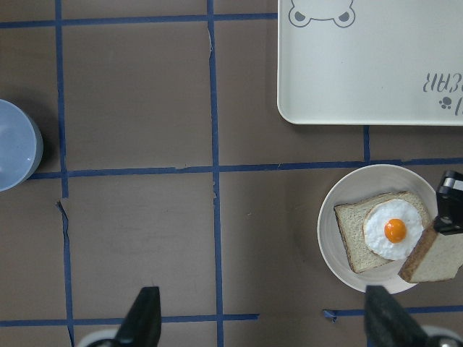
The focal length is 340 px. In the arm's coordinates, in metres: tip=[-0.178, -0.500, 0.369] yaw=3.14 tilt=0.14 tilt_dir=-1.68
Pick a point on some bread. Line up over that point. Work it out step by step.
Bread: pixel (351, 215)
Going straight down, the gripper lands at: (240, 217)
Gap right in the image ≈ 0.168 m
Gap up in the image ≈ 0.001 m
Image right, in the arm's axes = (cos(yaw), sin(yaw)) = (cos(3.14), sin(3.14)) = (-1.000, 0.002)
Image up, in the arm's axes = (-sin(yaw), cos(yaw)) = (-0.002, -1.000)
Move = gap right * image right + gap up * image up = 0.168 * (-1.000, 0.002) + 0.001 * (-0.002, -1.000) = (-0.168, -0.001) m
New position = tip + move = (-0.178, -0.500) + (-0.168, -0.001) = (-0.346, -0.501) m
Distance to move = sqrt((-0.168)^2 + (-0.001)^2) = 0.168 m
Lined up to begin with (within 0.02 m)? 0.168 >= 0.02, so no
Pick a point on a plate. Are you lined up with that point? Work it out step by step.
Plate: pixel (373, 180)
Going straight down, the gripper lands at: (240, 217)
Gap right in the image ≈ 0.208 m
Gap up in the image ≈ 0.053 m
Image right, in the arm's axes = (cos(yaw), sin(yaw)) = (cos(3.14), sin(3.14)) = (-1.000, 0.002)
Image up, in the arm's axes = (-sin(yaw), cos(yaw)) = (-0.002, -1.000)
Move = gap right * image right + gap up * image up = 0.208 * (-1.000, 0.002) + 0.053 * (-0.002, -1.000) = (-0.208, -0.053) m
New position = tip + move = (-0.178, -0.500) + (-0.208, -0.053) = (-0.386, -0.553) m
Distance to move = sqrt((-0.208)^2 + (-0.053)^2) = 0.215 m
Lined up (within 0.02 m)? 0.215 >= 0.02, so no
